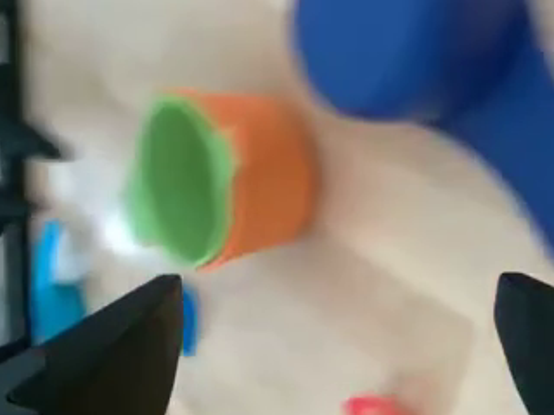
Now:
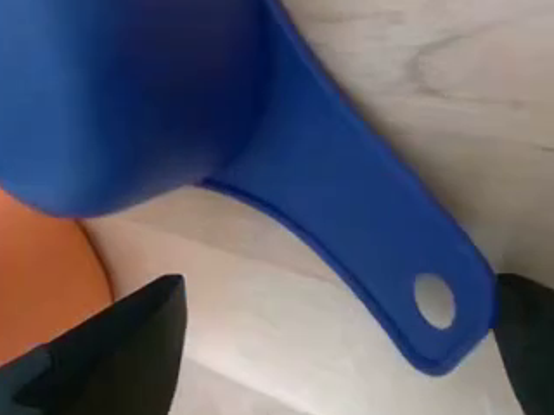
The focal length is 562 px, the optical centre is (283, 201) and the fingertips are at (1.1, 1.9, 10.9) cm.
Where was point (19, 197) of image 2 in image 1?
[332, 99]
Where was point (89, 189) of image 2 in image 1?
[382, 106]
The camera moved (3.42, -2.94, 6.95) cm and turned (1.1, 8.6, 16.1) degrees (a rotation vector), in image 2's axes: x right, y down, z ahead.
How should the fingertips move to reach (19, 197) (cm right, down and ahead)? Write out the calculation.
Match in image 1: (332, 99)
Lens distortion: small
Corrected for the turn = (332, 99) rotated by (-1.1, -8.6, -16.1) degrees = (220, 112)
Parallax in x = 220 - 19 = 201 px
Pixels from centre = 220 - 283 = -63 px
Depth = (focal length * move right - pixels from centre * move ahead) / parallax = (562 * 3.42 - (-63) * 6.95) / 201 = (1922.04 - (-437.85)) / 201 = 2359.89 / 201 = 11.7 cm
Right of the camera = (x - centre x) * depth / focal length = (19 - 283) * 11.7 / 562 = -5.5 cm
Down from the camera = (y - centre y) * depth / focal length = (197 - 201) * 11.7 / 562 = -0.1 cm
From the fingertips = (right, down, depth) - fingertips = (-5.5, -0.1, 11.7) - (1.1, 1.9, 10.9) = (-6.6, -2.0, 0.8) cm
Would the fingertips close on that exact spot? no
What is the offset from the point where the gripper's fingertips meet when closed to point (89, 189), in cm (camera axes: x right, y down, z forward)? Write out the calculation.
Match in image 1: (382, 106)
Lens distortion: small
Corrected for the turn = (382, 106) rotated by (-1.1, -8.6, -16.1) degrees = (269, 106)
Parallax in x = 269 - 89 = 180 px
Pixels from centre = 269 - 283 = -14 px
Depth = (focal length * move right - pixels from centre * move ahead) / parallax = (562 * 3.42 - (-14) * 6.95) / 180 = (1922.04 - (-97.3)) / 180 = 2019.34 / 180 = 11.2 cm
Right of the camera = (x - centre x) * depth / focal length = (89 - 283) * 11.2 / 562 = -3.9 cm
Down from the camera = (y - centre y) * depth / focal length = (189 - 201) * 11.2 / 562 = -0.2 cm
From the fingertips = (right, down, depth) - fingertips = (-3.9, -0.2, 11.2) - (1.1, 1.9, 10.9) = (-5.0, -2.1, 0.3) cm
Would the fingertips close on that exact spot? no
